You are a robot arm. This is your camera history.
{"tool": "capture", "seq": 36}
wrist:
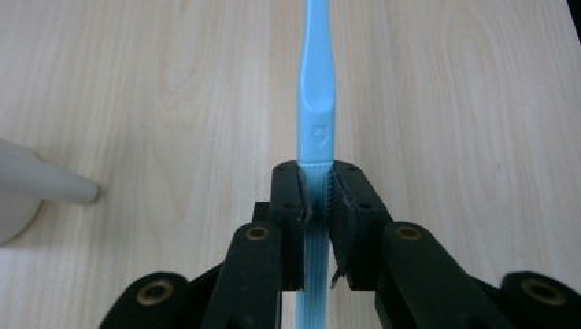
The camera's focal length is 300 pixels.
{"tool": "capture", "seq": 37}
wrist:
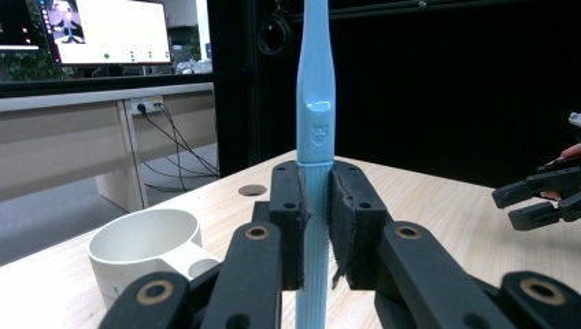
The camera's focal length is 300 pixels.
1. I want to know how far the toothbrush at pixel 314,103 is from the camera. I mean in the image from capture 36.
9.2 centimeters
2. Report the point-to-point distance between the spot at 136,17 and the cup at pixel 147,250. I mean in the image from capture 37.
176.2 centimeters
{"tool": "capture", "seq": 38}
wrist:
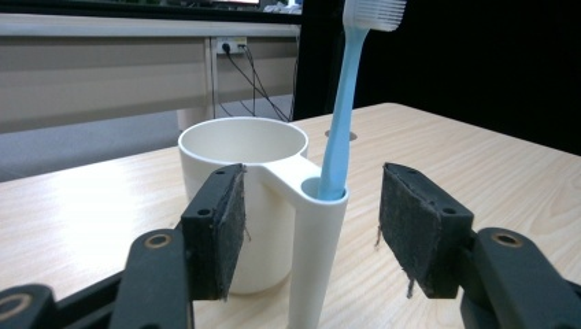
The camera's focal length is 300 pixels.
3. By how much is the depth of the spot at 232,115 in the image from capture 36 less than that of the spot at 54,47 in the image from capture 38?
90.2 centimeters
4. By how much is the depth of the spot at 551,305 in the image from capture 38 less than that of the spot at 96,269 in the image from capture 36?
12.9 centimeters
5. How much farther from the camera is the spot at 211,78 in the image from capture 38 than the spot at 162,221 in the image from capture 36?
134.0 centimeters
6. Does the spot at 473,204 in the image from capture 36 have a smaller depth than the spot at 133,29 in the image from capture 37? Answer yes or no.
Yes
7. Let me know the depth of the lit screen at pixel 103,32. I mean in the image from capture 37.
150.7 centimeters
